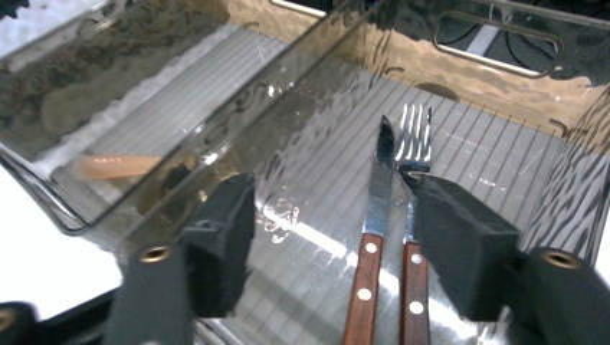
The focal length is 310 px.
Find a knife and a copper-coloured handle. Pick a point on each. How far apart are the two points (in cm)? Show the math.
Knife: pixel (363, 299), depth ≈ 16.8 cm
Copper-coloured handle: pixel (358, 329), depth ≈ 16.0 cm
Gap in the image plane ≈ 1.3 cm
Depth gap = 16.8 − 16.0 = 0.8 cm
Distance = √(gap in the image plane² + depth gap²) = √(1.3² + 0.8²) = 1.5 cm
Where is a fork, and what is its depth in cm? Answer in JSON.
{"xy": [413, 154], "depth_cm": 23.0}
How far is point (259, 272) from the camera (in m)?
0.195
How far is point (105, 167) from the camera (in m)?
0.235
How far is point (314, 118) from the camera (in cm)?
21.7
